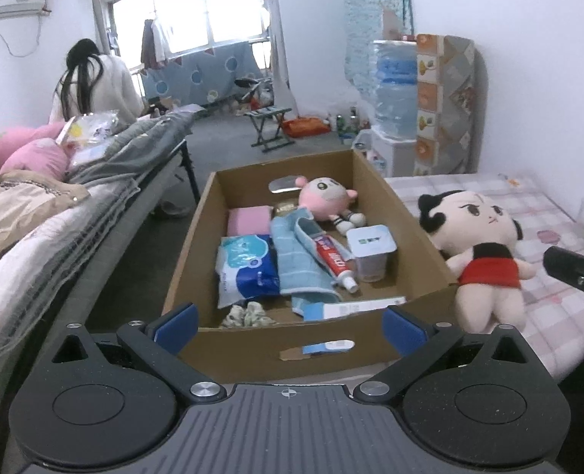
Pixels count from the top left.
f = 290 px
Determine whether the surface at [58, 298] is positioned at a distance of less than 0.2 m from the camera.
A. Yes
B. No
B

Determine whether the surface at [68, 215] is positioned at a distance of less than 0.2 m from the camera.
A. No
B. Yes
A

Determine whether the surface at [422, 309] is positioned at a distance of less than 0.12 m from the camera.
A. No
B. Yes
A

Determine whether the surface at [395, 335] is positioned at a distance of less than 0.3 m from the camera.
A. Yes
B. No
A

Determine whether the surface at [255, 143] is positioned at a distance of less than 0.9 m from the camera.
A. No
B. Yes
A

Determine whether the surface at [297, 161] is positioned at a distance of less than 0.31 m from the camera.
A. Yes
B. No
B

